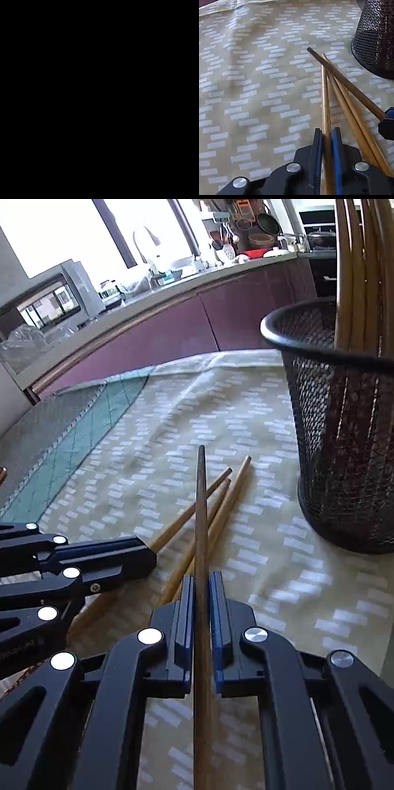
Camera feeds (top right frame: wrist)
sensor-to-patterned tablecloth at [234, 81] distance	16 centimeters.
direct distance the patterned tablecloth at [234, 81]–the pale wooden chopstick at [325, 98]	8 centimeters.
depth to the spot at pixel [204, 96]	15 centimeters.
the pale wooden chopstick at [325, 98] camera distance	14 centimeters.
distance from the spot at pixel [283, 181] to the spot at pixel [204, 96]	11 centimeters.
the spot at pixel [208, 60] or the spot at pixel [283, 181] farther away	The spot at pixel [208, 60].
